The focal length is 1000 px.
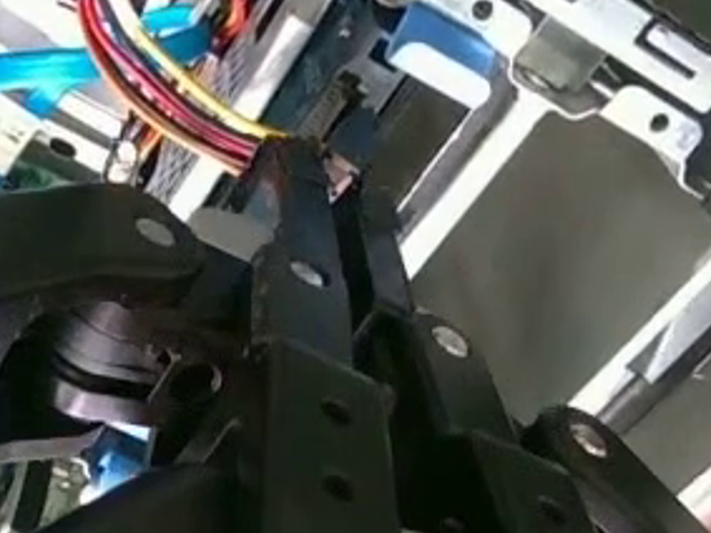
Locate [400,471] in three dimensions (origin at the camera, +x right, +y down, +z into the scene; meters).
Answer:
(0.005, 0.023, 0.114)

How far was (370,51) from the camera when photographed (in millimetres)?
162

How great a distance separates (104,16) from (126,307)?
7.4 centimetres

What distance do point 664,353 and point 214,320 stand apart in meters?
0.10

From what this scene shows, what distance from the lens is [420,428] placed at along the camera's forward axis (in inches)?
4.42

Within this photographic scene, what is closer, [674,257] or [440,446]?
[440,446]

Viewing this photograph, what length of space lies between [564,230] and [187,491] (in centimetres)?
19.1

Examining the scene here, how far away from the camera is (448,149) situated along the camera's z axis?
0.566 feet

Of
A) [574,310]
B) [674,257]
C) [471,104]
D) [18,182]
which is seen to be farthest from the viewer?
[18,182]

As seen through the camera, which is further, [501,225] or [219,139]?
[501,225]

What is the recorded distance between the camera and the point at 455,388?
0.12m

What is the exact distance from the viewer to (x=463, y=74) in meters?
0.15

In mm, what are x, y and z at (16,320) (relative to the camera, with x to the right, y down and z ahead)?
(-32, 5, 92)

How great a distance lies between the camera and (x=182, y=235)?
0.372ft

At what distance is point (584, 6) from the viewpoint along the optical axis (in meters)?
0.14

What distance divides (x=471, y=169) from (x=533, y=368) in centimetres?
8.6

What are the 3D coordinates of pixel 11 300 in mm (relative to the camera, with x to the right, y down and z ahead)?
(-32, 3, 89)

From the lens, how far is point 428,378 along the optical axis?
11.7 centimetres

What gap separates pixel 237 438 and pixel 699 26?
0.09 m

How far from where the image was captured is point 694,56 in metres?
0.15

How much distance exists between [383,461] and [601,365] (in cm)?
10.4

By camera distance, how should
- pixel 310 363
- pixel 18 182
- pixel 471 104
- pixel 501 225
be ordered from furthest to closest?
pixel 18 182 > pixel 501 225 > pixel 471 104 > pixel 310 363

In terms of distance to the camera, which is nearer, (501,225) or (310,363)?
(310,363)
